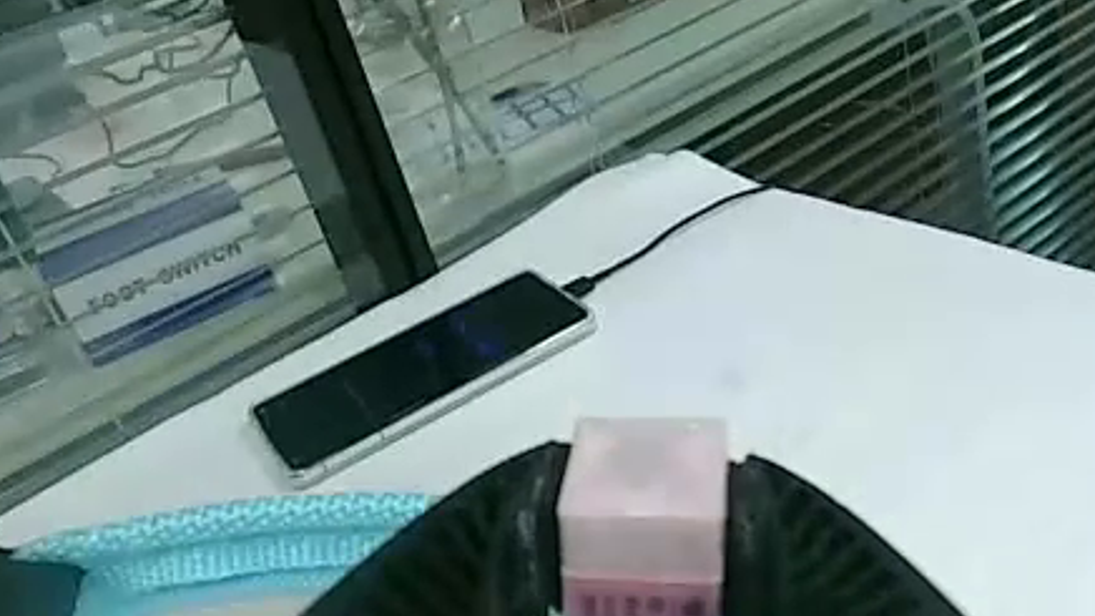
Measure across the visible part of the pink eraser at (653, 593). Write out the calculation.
Actual size ~ 1.7 cm
Edge pixels: (563, 593), (719, 593)
Size in the image = 719 - 563 = 156 px
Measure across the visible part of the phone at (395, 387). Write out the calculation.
Actual size ~ 16.3 cm
Edge pixels: (274, 449), (573, 299)
Size in the image = sqrt((573 - 274)**2 + (449 - 299)**2) = 335 px
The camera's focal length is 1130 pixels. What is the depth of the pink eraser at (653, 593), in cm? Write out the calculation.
Depth = focal length * actual size / size in the image = 1130 * 1.7 / 156 = 12.3 cm
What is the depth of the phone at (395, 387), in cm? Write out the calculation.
Depth = focal length * actual size / size in the image = 1130 * 16.3 / 335 = 55.0 cm
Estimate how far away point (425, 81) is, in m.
0.720
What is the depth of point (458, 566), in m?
0.110
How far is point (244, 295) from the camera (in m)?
0.703
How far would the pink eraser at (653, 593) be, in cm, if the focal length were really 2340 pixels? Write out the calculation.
Depth = focal length * actual size / size in the image = 2340 * 1.7 / 156 = 25.5 cm
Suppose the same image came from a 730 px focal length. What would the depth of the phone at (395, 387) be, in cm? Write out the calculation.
Depth = focal length * actual size / size in the image = 730 * 16.3 / 335 = 35.5 cm
